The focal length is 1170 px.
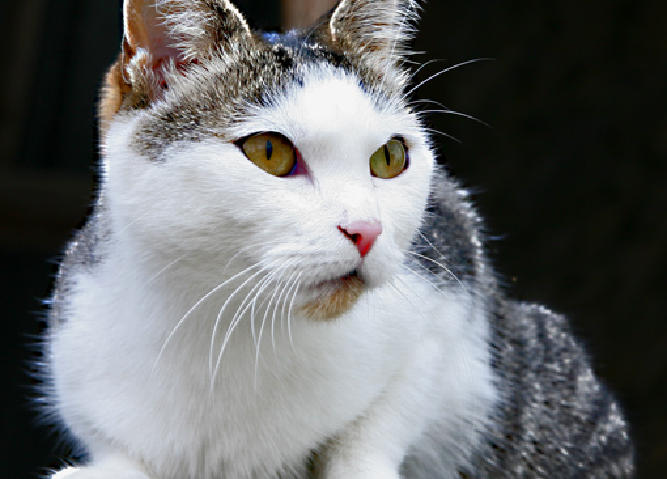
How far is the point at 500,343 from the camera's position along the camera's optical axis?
2.02 metres

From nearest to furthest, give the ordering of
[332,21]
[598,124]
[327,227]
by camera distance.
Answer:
[327,227]
[332,21]
[598,124]

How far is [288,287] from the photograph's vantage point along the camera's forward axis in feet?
5.07

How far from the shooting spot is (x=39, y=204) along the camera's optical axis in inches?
258

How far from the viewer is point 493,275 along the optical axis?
2.17m

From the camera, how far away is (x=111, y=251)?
5.99 ft

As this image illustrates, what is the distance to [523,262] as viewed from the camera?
253 inches

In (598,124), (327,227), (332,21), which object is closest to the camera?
(327,227)

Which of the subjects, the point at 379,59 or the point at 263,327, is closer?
the point at 263,327

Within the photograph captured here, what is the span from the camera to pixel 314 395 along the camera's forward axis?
5.65ft

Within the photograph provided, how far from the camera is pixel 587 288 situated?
6190 mm

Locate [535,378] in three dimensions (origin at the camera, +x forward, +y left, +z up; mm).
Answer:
(2072, -360, -249)

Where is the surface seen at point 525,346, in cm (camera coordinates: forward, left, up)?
(211, -35, -19)

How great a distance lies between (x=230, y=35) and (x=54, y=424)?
78 cm

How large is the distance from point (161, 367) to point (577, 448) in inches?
30.7

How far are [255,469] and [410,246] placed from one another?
40cm

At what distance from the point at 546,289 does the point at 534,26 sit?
1405 mm

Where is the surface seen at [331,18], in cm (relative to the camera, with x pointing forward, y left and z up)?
(187, 0, 35)

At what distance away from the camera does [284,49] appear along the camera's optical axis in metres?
1.76

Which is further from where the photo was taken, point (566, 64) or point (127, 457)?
point (566, 64)

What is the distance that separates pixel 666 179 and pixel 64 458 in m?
4.45

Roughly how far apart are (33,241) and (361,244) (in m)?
5.61

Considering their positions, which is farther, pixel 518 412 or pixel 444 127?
pixel 444 127
